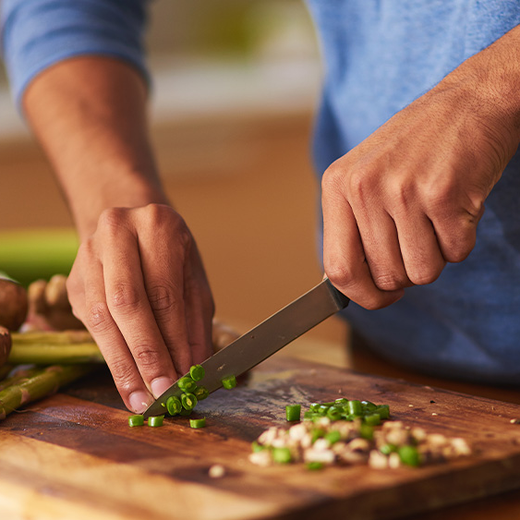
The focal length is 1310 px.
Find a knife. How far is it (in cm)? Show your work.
Position in the image: (262, 340)
Edge pixels: (144, 416), (340, 292)
Size in the image = √((340 − 144)² + (416 − 292)²) = 232 px
True size ≈ 11.9 cm
Distance from the camera = focal length × true size ÷ size in the image = 1310 × 11.9 ÷ 232 = 67.2 cm
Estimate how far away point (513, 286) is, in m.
0.773
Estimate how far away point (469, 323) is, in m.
0.797
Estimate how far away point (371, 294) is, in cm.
65.2
